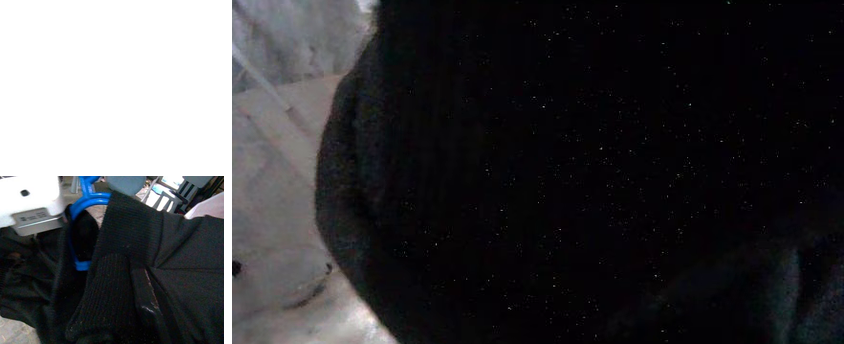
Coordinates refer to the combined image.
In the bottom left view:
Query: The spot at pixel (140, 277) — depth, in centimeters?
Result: Looks like 6.6 cm.
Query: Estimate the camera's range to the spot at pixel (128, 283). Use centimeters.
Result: Roughly 6.5 cm.
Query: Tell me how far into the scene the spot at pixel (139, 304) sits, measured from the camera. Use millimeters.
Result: The depth is 58 mm.
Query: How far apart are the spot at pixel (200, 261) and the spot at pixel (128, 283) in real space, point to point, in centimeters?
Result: Estimated: 6.0 cm.
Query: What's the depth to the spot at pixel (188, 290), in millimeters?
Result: About 94 mm.
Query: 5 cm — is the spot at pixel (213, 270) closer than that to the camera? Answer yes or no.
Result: no
